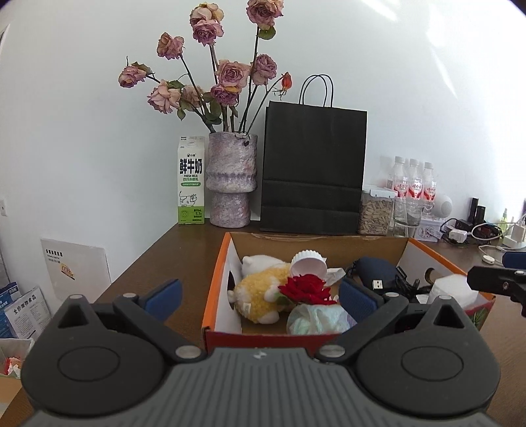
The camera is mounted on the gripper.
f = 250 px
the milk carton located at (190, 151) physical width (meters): 0.07
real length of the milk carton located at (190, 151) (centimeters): 23
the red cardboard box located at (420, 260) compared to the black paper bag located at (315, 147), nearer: red cardboard box
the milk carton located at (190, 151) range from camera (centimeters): 59
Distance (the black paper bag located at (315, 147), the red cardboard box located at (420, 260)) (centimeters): 36
